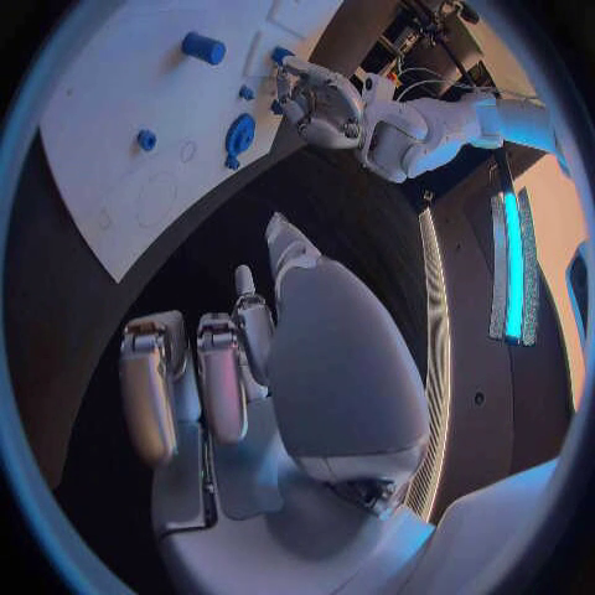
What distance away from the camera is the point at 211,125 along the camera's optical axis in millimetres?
159

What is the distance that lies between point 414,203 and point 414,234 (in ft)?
3.140

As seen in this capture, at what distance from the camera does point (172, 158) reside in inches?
5.49

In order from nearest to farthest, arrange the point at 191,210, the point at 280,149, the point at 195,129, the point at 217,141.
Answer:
the point at 195,129
the point at 217,141
the point at 191,210
the point at 280,149

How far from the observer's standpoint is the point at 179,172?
165mm

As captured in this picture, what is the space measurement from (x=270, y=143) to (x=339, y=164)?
1.183 m

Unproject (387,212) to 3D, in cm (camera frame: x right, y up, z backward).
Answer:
(94.3, 67.7, -144.7)

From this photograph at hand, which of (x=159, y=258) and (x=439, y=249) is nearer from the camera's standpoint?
(x=159, y=258)

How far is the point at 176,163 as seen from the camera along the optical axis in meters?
0.150

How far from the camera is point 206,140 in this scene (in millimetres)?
170

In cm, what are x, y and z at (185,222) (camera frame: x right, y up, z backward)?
(-20.2, 11.0, -26.1)

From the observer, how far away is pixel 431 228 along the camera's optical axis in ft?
6.085

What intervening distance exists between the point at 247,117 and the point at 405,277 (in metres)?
1.527

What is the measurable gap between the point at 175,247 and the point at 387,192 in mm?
2105

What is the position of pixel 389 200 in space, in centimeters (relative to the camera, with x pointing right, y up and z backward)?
(110.0, 88.3, -160.5)

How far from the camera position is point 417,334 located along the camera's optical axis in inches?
45.97

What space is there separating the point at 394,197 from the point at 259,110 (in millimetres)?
2146

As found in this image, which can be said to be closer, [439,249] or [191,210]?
[191,210]

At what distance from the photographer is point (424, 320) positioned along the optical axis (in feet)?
4.272

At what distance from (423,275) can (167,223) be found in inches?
83.89

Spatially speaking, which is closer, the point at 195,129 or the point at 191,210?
the point at 195,129

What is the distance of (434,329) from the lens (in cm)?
127.5

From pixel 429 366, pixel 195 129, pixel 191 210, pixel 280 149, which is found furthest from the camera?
pixel 429 366
